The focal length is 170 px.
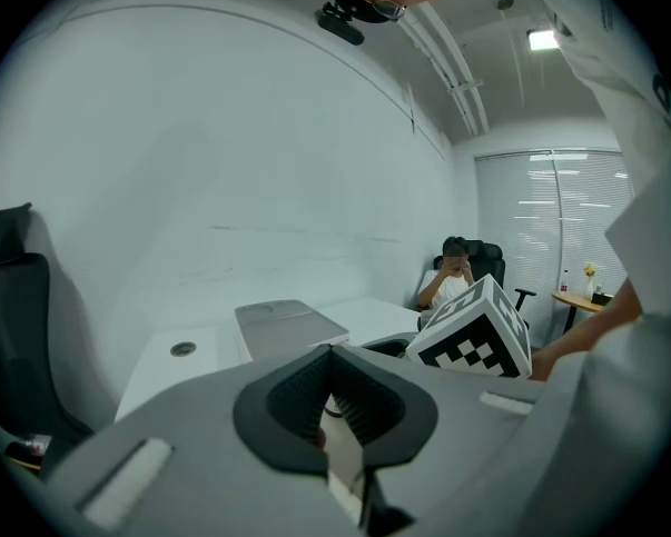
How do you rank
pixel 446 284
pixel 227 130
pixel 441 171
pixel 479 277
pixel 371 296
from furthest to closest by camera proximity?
pixel 441 171 → pixel 479 277 → pixel 446 284 → pixel 371 296 → pixel 227 130

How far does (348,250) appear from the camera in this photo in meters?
0.76

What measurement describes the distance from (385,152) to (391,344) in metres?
1.03

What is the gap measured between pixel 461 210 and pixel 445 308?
2.39 meters

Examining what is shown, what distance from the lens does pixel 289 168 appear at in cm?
53.1

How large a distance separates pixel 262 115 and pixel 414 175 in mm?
1063

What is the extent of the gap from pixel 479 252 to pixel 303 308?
1475 mm

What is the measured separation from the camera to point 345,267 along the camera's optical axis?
0.76 m

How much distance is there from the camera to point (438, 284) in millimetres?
1043

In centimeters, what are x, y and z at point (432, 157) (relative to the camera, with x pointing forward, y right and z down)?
(128.4, 91.6, -103.8)

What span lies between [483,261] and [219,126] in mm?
1796

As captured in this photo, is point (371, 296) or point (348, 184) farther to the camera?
point (371, 296)

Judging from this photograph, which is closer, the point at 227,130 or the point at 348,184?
the point at 227,130

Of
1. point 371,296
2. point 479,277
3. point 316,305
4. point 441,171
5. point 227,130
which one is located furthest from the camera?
point 441,171

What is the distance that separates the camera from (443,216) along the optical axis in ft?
4.92

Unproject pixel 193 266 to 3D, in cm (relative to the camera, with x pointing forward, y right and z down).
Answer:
(39.0, -40.4, -0.5)

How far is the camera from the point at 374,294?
91.4 cm

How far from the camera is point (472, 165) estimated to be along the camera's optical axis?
1635 millimetres

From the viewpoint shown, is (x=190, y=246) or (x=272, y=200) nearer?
(x=190, y=246)

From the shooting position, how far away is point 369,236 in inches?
32.74

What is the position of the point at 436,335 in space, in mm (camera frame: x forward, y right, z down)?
(95, 64, 43)

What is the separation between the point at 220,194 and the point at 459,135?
9.596ft

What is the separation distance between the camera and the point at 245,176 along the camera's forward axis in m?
0.45
